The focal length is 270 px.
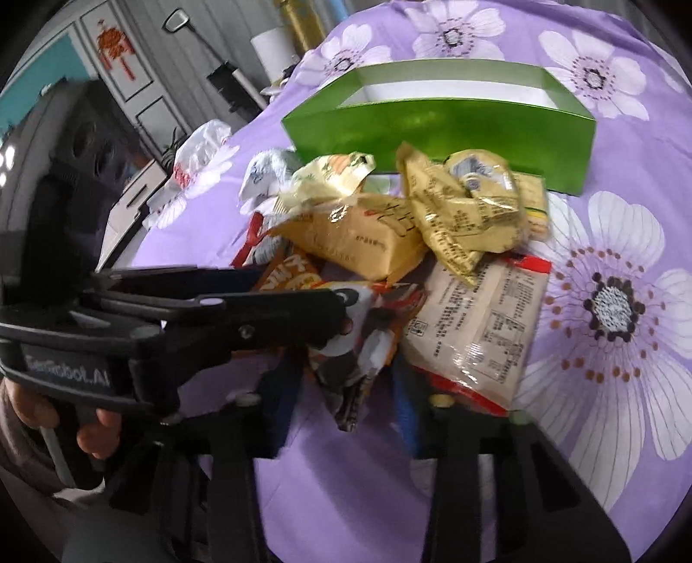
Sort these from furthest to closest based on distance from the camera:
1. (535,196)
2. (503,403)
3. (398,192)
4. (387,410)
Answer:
(398,192) > (535,196) > (387,410) > (503,403)

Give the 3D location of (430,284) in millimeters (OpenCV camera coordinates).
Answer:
(44, 1, 135)

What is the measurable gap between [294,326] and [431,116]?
0.172m

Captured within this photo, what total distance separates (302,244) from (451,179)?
9.1 cm

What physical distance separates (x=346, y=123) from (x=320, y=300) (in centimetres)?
17.1

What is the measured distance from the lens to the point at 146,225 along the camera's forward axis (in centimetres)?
69.7

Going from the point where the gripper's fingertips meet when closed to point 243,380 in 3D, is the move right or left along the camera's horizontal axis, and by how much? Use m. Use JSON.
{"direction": "left", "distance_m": 0.064}

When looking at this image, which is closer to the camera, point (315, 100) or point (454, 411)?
point (454, 411)

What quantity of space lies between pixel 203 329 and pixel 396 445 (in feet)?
0.311

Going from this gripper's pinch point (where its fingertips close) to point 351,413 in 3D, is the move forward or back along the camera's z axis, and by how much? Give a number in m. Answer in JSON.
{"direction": "back", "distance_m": 0.034}

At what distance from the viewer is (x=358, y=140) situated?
0.204 m

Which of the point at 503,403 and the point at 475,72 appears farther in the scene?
the point at 475,72

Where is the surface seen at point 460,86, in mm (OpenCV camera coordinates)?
(151, -262, 259)

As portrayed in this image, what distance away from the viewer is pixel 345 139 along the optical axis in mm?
208

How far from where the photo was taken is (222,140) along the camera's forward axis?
2.269 feet

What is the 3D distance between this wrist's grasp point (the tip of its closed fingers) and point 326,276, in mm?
48

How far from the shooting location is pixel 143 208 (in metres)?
1.532

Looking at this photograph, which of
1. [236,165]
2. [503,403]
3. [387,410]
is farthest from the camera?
[236,165]

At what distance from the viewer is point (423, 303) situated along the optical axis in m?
0.129

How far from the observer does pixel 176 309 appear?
63 mm

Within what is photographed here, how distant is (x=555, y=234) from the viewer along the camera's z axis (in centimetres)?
13.7

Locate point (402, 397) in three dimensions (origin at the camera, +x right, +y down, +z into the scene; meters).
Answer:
(0.019, 0.040, 0.086)

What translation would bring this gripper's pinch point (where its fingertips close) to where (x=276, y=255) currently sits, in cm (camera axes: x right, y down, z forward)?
(-5.0, -5.5, 5.0)

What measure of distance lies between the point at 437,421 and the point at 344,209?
11.0cm

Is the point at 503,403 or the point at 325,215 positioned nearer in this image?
the point at 503,403

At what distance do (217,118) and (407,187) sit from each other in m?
2.107

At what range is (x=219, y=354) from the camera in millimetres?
67
